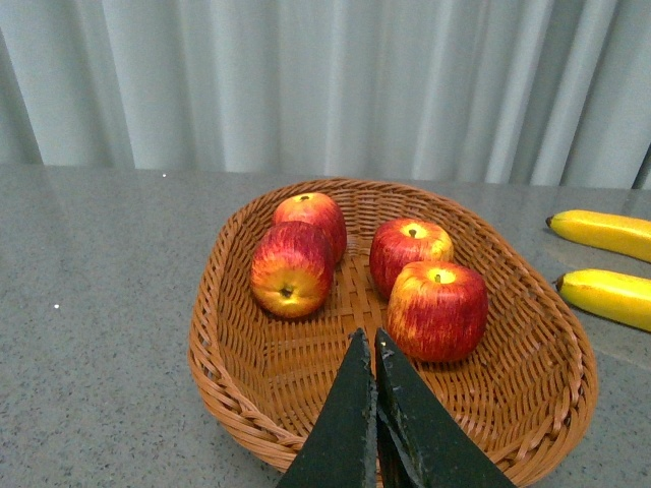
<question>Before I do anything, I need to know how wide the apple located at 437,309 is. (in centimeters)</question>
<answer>6.6 cm</answer>
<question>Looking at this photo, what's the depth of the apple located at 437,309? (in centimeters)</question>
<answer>25.5 cm</answer>
